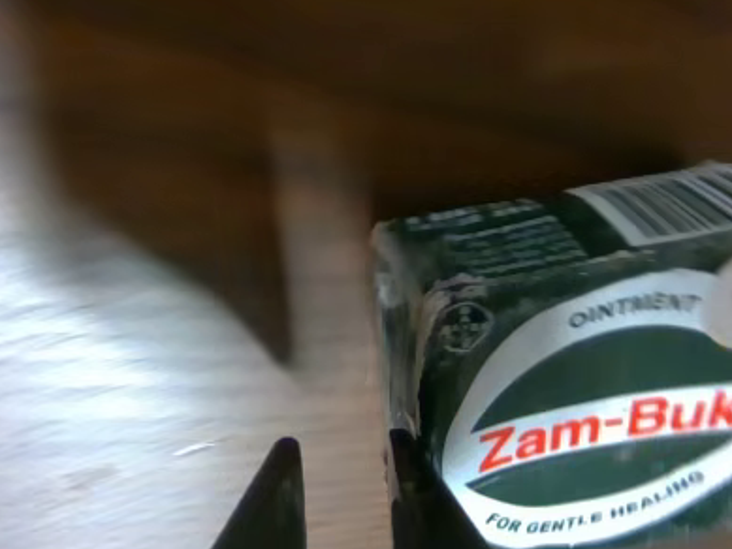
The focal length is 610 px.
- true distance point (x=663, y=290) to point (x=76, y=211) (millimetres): 85
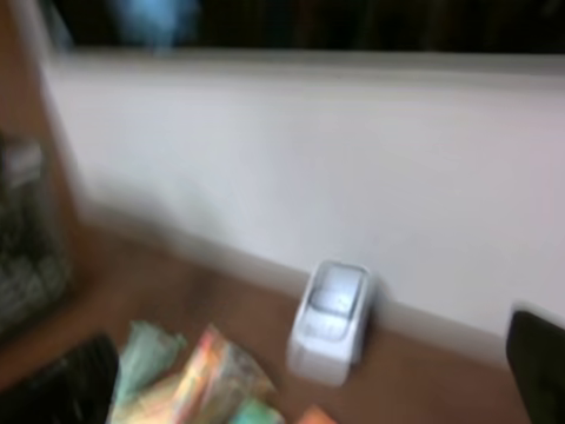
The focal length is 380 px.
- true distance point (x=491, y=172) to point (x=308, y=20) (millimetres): 317
